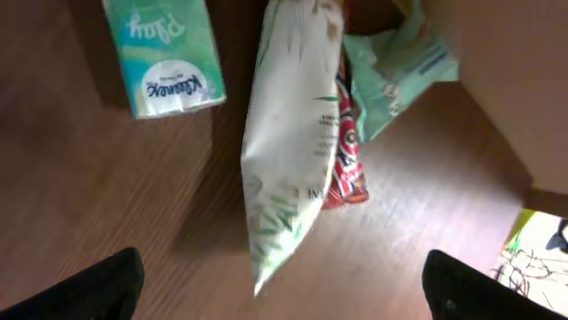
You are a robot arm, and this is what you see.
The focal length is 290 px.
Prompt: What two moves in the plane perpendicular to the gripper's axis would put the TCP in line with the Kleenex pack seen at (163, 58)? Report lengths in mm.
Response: left: 63, then up: 57

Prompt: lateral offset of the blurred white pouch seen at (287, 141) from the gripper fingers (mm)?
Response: right: 4

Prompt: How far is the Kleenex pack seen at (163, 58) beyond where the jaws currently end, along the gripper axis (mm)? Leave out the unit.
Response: 87

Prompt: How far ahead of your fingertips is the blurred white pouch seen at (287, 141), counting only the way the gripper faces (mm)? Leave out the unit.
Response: 96

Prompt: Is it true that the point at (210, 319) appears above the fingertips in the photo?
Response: no

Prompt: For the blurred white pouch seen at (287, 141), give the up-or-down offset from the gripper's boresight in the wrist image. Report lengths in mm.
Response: up: 6

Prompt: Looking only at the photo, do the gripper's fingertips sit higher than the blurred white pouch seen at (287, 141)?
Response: no

